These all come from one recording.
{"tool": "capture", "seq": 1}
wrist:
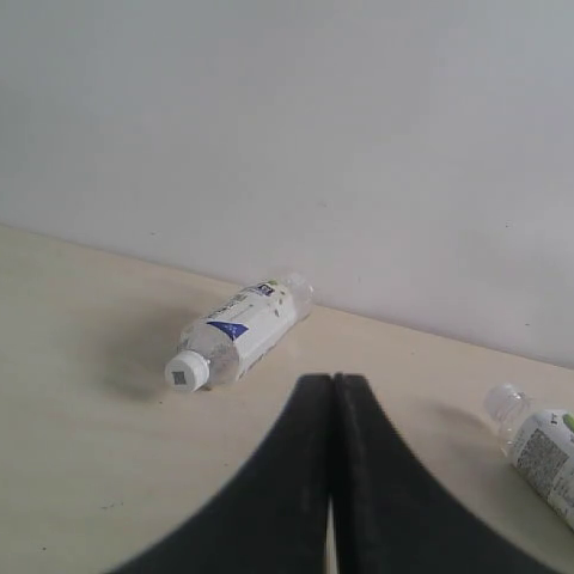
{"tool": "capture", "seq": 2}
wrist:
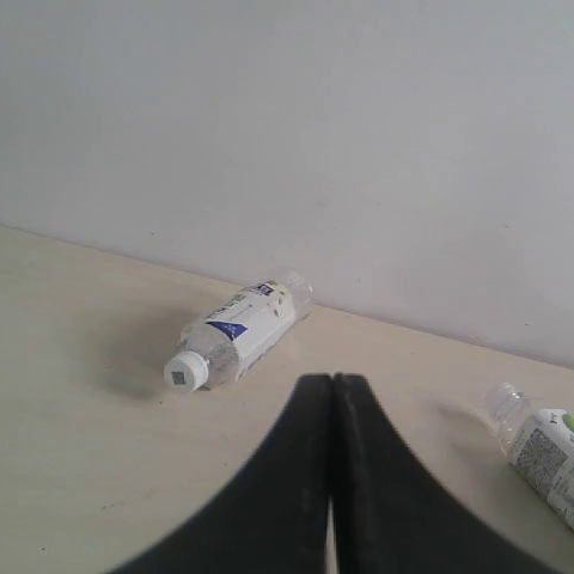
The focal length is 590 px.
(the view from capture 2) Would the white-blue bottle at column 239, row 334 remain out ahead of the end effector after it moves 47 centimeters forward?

No.

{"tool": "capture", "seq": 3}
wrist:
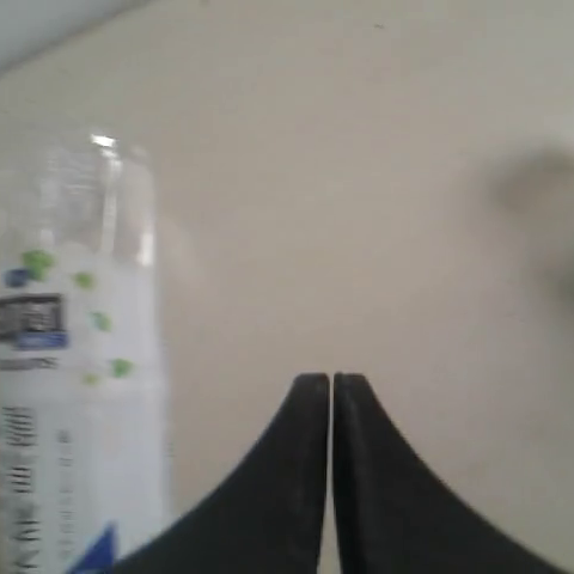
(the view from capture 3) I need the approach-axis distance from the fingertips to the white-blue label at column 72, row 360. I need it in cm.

About 7.9 centimeters.

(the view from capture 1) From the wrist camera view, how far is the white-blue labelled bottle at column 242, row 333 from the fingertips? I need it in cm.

About 37.5 centimeters.

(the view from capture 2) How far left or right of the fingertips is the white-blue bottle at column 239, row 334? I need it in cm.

Left 7.7 centimeters.

